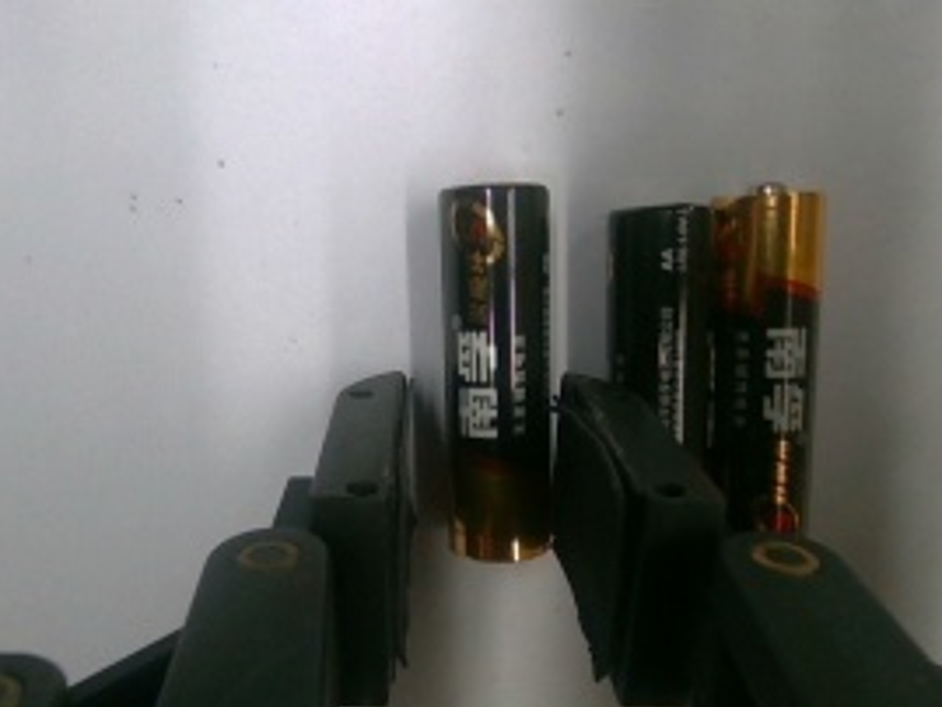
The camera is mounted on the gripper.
Q1. open gripper how much for the black-and-copper battery at (x=492, y=215) (millimetres)?
A1. 12 millimeters.

Q2. What's the end-to-end length of the black-and-copper battery at (x=492, y=215) (millimetres)?
A2. 42 millimeters.

Q3. Say the depth of the black-and-copper battery at (x=492, y=215). Answer in millimetres.
A3. 82 millimeters.

